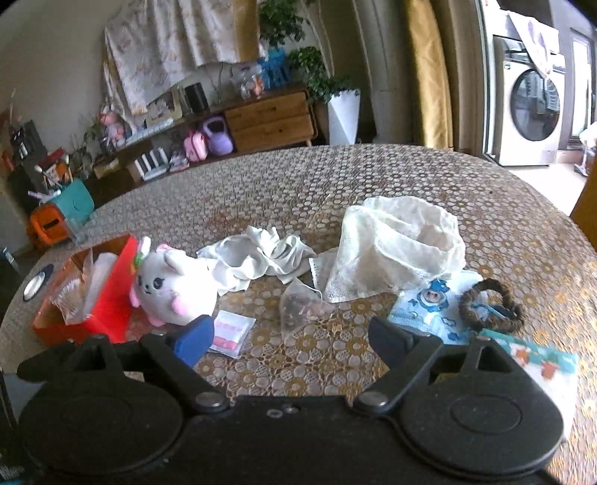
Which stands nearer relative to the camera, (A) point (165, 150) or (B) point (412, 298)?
(B) point (412, 298)

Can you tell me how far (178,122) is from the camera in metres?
1.630

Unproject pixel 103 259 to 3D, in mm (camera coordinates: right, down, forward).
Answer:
(-300, 8, 367)

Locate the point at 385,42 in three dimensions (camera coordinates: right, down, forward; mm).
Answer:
(497, -1144, 1121)

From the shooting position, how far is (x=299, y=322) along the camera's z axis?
0.275 m

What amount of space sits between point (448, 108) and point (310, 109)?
0.803 m

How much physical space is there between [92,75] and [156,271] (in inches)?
92.18

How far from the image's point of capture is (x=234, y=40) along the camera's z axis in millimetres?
1361

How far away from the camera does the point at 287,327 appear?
27.7 centimetres

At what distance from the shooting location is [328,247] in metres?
0.358

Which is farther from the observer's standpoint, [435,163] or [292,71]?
[292,71]

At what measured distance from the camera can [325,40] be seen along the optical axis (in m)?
1.310

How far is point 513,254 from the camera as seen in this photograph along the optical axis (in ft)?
0.879

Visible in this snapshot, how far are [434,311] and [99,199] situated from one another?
2.400 m

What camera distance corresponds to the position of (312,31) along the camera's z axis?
4.192ft

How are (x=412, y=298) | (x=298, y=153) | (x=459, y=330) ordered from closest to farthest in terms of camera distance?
(x=459, y=330), (x=412, y=298), (x=298, y=153)

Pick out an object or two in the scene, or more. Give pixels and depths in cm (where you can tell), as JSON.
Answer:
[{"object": "blue printed cloth", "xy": [429, 310], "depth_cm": 24.3}, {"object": "dark hair tie", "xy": [489, 306]}, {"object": "crumpled white cloth", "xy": [258, 259], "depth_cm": 34.6}, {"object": "bunched mesh bag", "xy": [396, 254]}]

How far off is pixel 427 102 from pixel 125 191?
6.945 ft
